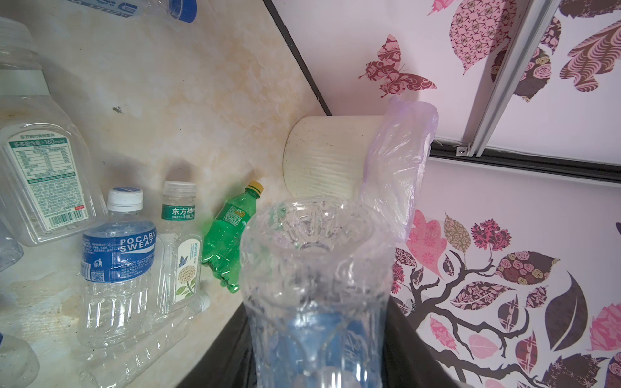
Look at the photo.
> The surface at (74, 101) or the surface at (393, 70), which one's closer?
In the comparison between the surface at (393, 70) and the surface at (74, 101), the closer to the camera is the surface at (74, 101).
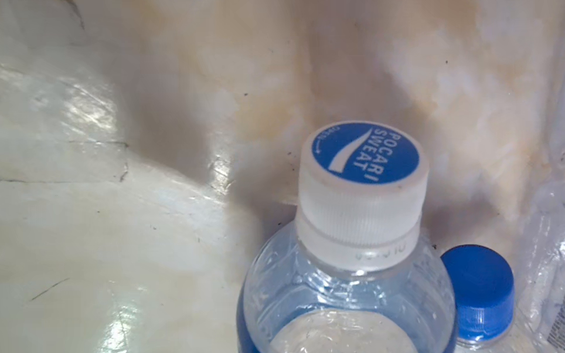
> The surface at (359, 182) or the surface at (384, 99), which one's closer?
In the comparison between the surface at (384, 99) and the surface at (359, 182), the closer to the camera is the surface at (359, 182).
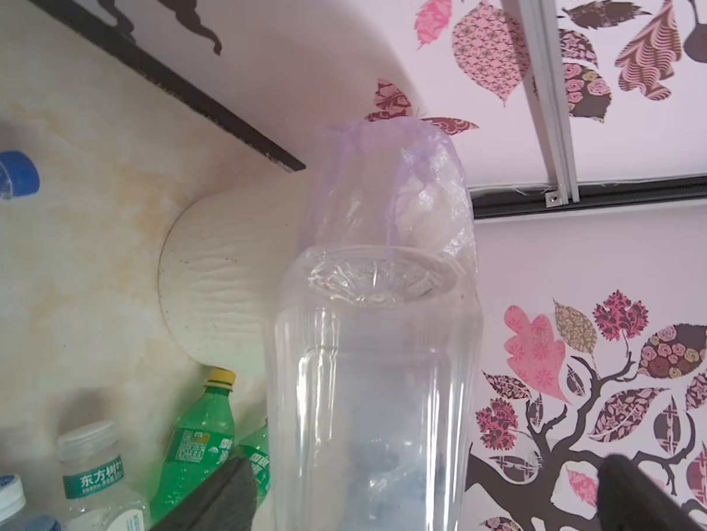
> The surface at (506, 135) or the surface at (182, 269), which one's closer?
In the comparison between the surface at (182, 269) and the surface at (506, 135), the closer to the camera is the surface at (182, 269).
